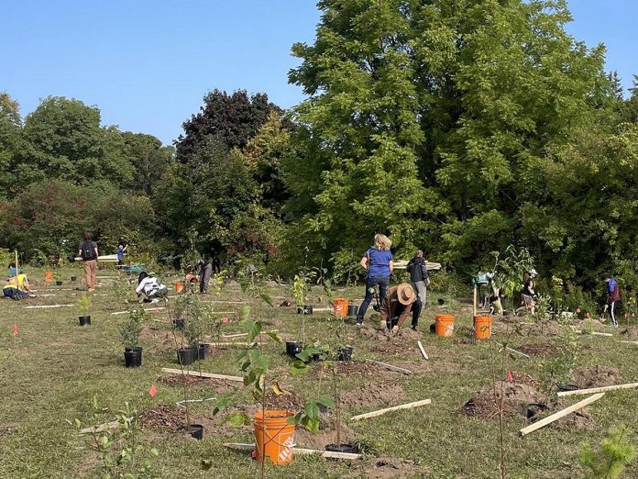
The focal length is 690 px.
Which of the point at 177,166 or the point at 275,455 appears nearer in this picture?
the point at 275,455

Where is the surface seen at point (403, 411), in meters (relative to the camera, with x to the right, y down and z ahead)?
(0.95, 1.92, 7.68)

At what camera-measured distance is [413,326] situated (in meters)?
13.6

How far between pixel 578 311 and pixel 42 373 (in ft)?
47.2

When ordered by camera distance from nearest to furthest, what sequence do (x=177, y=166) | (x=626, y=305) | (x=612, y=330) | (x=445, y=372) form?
1. (x=445, y=372)
2. (x=612, y=330)
3. (x=626, y=305)
4. (x=177, y=166)

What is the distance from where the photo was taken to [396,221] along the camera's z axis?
82.1 feet

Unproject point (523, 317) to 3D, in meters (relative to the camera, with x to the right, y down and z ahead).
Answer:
(4.80, 1.82, 16.11)

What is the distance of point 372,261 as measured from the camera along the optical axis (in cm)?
1347

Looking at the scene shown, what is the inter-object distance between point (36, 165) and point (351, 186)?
40509 millimetres

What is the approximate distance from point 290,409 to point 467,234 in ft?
58.7

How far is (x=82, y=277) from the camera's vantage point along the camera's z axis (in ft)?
97.0

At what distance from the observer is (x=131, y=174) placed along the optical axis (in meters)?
62.9

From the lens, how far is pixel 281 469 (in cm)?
577

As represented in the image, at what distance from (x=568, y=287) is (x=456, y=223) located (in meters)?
4.90

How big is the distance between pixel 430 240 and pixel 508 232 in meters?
2.84

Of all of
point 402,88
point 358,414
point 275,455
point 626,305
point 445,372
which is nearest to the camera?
point 275,455

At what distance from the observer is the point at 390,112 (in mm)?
25516

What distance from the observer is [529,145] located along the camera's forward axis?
82.7 feet

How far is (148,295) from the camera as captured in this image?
53.3 ft

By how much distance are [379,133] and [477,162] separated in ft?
13.1

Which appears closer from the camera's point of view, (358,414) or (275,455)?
(275,455)

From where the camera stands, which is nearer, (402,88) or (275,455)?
(275,455)

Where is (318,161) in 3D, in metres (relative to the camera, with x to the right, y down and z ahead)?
(-0.02, -3.14, 27.50)
